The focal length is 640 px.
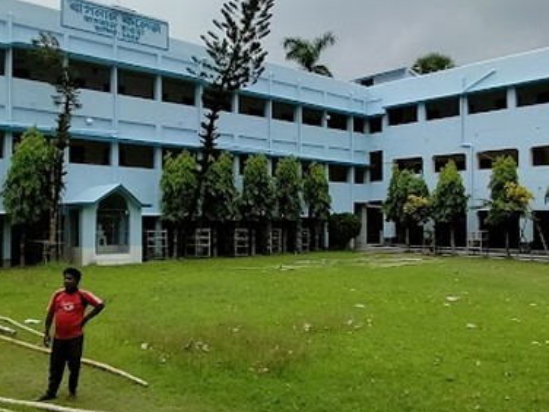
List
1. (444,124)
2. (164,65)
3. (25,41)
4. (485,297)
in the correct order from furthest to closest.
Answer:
(444,124)
(164,65)
(25,41)
(485,297)

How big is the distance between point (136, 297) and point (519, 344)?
748 cm

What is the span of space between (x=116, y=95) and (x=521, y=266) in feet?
51.7

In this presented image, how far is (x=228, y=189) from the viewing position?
26211 mm

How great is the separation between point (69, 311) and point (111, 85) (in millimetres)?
19077

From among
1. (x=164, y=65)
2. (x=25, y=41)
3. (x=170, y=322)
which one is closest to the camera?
(x=170, y=322)

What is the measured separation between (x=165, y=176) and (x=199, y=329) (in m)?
16.5

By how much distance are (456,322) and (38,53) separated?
16893 millimetres

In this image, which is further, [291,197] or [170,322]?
[291,197]

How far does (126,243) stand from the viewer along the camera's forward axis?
22860 millimetres

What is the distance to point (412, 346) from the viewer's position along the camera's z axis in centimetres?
813

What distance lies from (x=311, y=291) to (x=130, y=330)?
4.96 m

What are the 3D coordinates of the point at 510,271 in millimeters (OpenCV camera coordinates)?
(7051, 1925, 19180)

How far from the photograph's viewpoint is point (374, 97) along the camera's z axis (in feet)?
115

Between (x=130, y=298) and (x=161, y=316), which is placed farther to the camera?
(x=130, y=298)

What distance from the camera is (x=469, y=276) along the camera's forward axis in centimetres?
1683

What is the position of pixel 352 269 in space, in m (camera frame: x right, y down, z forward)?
(2.28, 1.83, 18.82)

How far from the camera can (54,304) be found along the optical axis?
6.56 metres

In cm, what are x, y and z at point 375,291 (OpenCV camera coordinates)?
(209, 174, 1331)

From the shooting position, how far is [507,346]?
806 cm

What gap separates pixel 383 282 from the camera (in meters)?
15.0

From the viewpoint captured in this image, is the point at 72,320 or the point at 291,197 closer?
the point at 72,320

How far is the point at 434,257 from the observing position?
83.2 ft
